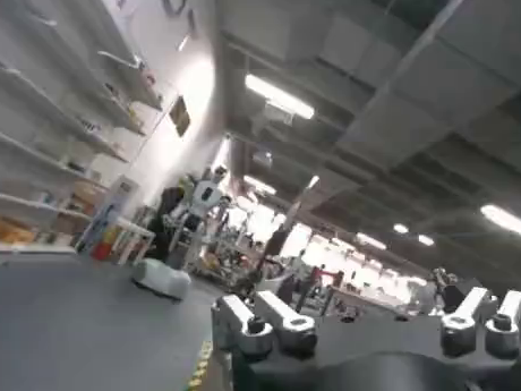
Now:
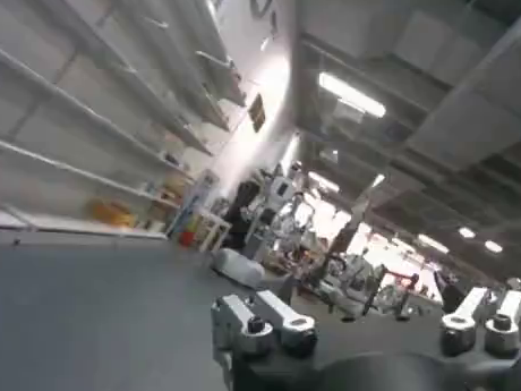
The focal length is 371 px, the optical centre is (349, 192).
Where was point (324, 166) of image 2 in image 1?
[258, 169]
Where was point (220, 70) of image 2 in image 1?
[129, 71]
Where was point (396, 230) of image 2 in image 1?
[336, 230]
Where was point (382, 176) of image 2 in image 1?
[316, 177]
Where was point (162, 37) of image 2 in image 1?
[52, 36]
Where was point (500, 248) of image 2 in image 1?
[431, 242]
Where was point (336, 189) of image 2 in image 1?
[273, 192]
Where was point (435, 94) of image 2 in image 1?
[360, 96]
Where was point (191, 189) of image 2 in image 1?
[105, 198]
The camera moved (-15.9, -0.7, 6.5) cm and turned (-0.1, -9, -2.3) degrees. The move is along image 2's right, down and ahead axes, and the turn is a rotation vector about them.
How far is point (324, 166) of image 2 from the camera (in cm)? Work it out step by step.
Same point in image 1: (258, 169)
Lens distortion: small
Without the rotation = (258, 169) rotated by (0.1, 9, 2.3) degrees = (319, 167)
Shift in x = 319 - 324 = -5 px, too small to triangulate
Estimated depth: about 892.9 cm
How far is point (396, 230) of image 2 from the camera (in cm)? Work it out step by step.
Same point in image 1: (336, 230)
Lens distortion: small
Without the rotation = (336, 230) rotated by (0.1, 9, 2.3) degrees = (393, 230)
Shift in x = 393 - 396 = -3 px, too small to triangulate
Estimated depth: about 867.1 cm
